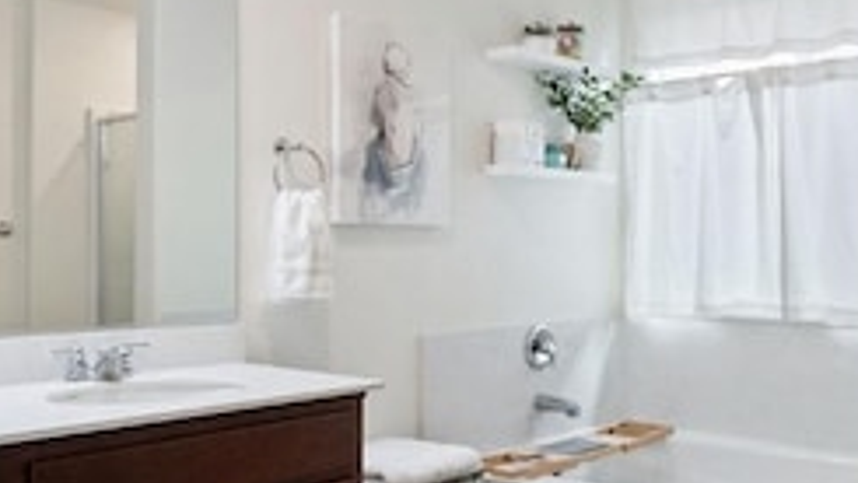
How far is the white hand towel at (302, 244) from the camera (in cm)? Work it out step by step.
Edge pixels: (298, 188), (298, 299)
Real size ≈ 30.9 cm
Apparent size = 299 - 188 = 111 px
Focal length ≈ 930 px
Distance = focal length * real size / apparent size = 930 * 30.9 / 111 = 258.9 cm
